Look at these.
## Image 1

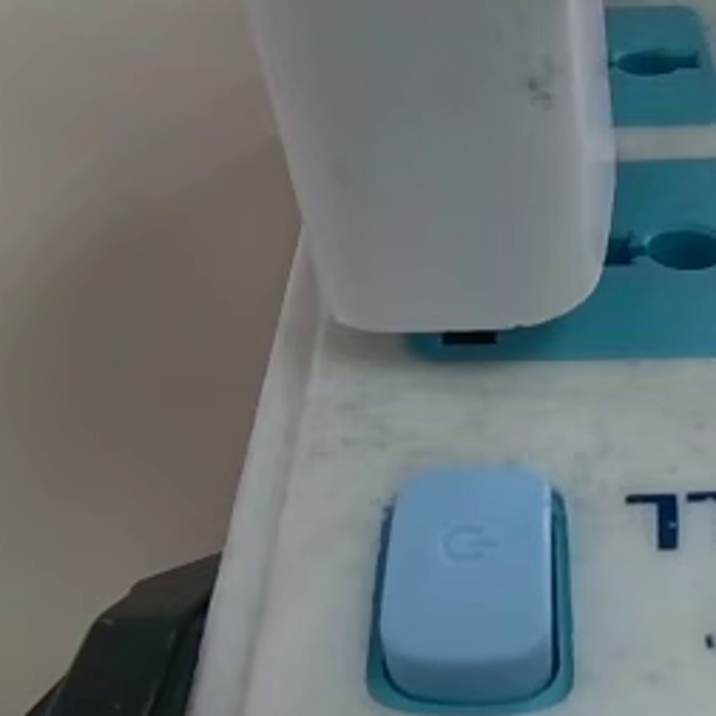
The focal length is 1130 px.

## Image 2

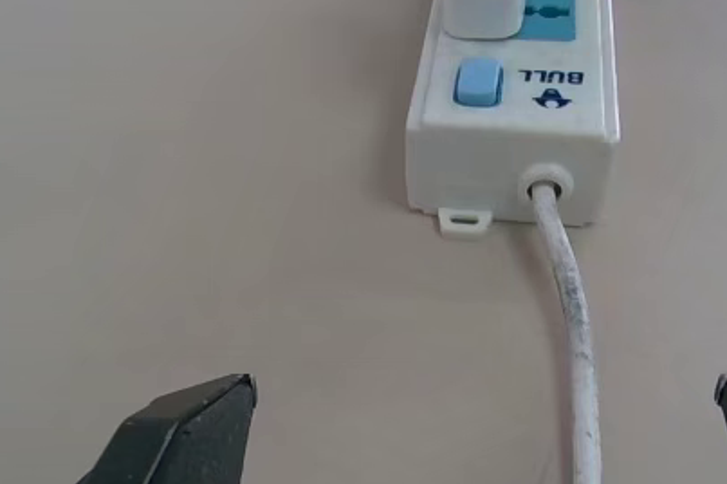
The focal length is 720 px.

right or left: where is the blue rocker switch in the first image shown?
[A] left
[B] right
B
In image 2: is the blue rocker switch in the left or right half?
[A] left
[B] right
B
